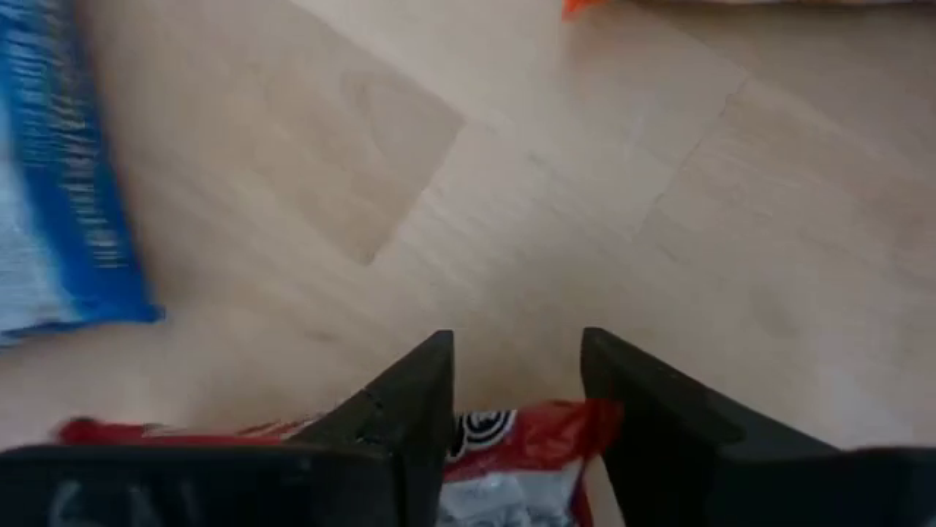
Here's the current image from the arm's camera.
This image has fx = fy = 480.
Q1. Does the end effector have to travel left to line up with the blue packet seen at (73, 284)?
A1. Yes.

